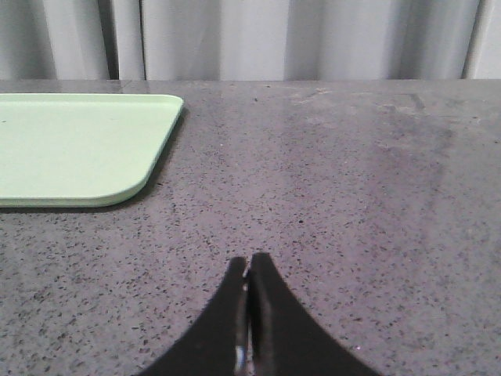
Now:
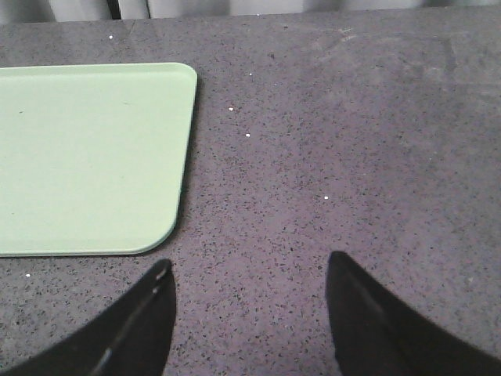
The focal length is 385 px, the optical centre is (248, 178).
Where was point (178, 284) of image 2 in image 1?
[138, 233]
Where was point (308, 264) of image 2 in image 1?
[289, 219]
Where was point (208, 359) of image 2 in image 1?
[164, 291]
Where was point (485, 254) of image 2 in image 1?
[481, 213]
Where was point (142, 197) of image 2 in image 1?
[112, 171]
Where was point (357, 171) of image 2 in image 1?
[338, 160]
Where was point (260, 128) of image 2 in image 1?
[241, 135]
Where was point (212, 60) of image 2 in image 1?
[199, 100]
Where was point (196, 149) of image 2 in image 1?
[175, 146]
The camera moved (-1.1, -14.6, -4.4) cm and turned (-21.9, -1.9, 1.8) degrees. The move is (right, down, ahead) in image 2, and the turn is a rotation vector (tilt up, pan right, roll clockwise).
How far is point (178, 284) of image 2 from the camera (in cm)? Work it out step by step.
In image 1: (138, 233)
Lens distortion: small
Corrected for the turn = (138, 233) rotated by (21.9, 1.9, -1.8) degrees = (149, 87)
Shift in y = 87 - 284 = -197 px
Pixels from centre = 87 - 178 = -91 px
Depth = (focal length · move down - pixels from centre · move ahead) / shift = (385 · (-14.6) - (-91) · (-4.4)) / (-197) = (-5621 - 400.4) / (-197) = -6021.4 / (-197) = 30.6 cm
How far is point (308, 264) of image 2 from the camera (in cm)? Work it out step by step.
In image 1: (289, 219)
Lens distortion: small
Corrected for the turn = (289, 219) rotated by (21.9, 1.9, -1.8) degrees = (303, 67)
Shift in y = 67 - 264 = -197 px
Pixels from centre = 67 - 178 = -111 px
Depth = (focal length · move down - pixels from centre · move ahead) / shift = (385 · (-14.6) - (-111) · (-4.4)) / (-197) = (-5621 - 488.4) / (-197) = -6109.4 / (-197) = 31.0 cm
